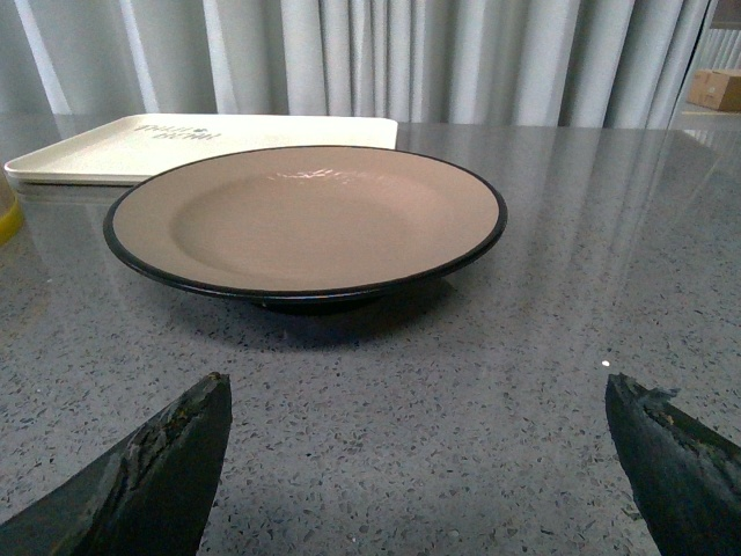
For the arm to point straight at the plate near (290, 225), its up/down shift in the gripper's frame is 5.2 centimetres down.
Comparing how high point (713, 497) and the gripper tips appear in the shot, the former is lower.
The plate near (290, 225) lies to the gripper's left.
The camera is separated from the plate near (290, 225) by 31.0 centimetres.
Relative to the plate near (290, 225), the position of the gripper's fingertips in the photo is lower.
